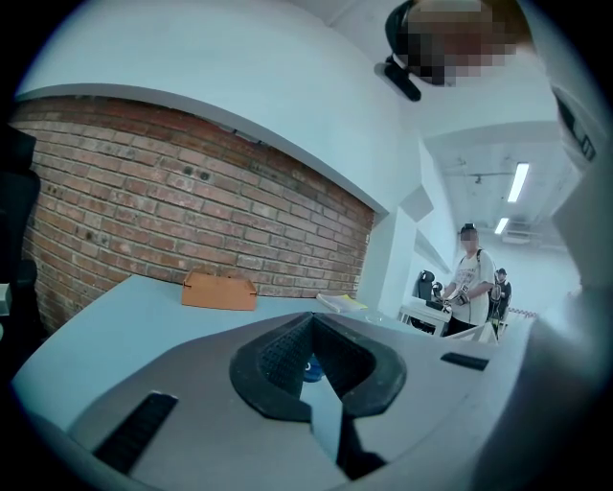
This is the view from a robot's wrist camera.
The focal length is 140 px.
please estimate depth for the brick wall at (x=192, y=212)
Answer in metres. 0.457
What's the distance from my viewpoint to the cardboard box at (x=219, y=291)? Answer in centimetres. 40.2
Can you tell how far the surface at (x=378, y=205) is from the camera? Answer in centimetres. 86.5
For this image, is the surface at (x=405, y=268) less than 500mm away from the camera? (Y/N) N
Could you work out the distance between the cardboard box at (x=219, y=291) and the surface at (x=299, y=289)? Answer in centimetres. 41.9
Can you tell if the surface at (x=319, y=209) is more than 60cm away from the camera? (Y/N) Y
